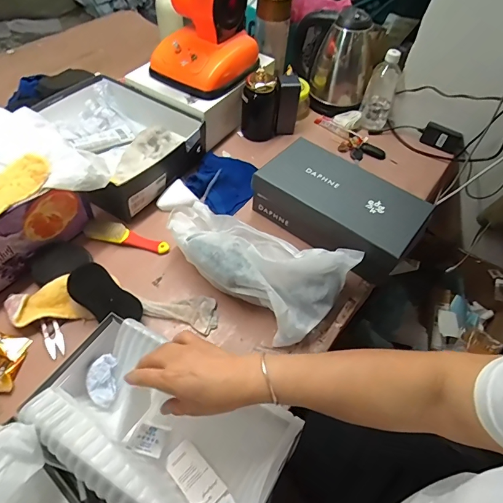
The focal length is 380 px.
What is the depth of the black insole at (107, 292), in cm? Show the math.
Edges: (78, 267), (138, 321)
Real span ≈ 12.9 cm
Span in the image = √((138 - 78)² + (321 - 267)²) = 81 px
Depth = focal length × real span / span in the image = 380 × 12.9 / 81 = 60.5 cm
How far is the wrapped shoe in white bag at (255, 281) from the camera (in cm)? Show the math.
Edges: (167, 225), (345, 281)
Real span ≈ 32.3 cm
Span in the image = √((345 - 167)² + (281 - 225)²) = 187 px
Depth = focal length × real span / span in the image = 380 × 32.3 / 187 = 65.6 cm
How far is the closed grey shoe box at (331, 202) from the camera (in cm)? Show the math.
Edges: (257, 169), (411, 249)
Real span ≈ 33.3 cm
Span in the image = √((411 - 257)² + (249 - 169)²) = 174 px
Depth = focal length × real span / span in the image = 380 × 33.3 / 174 = 72.7 cm
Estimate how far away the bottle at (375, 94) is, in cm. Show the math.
Edges: (393, 48), (368, 131)
Real span ≈ 20.9 cm
Span in the image = √((393 - 368)² + (131 - 48)²) = 87 px
Depth = focal length × real span / span in the image = 380 × 20.9 / 87 = 91.3 cm
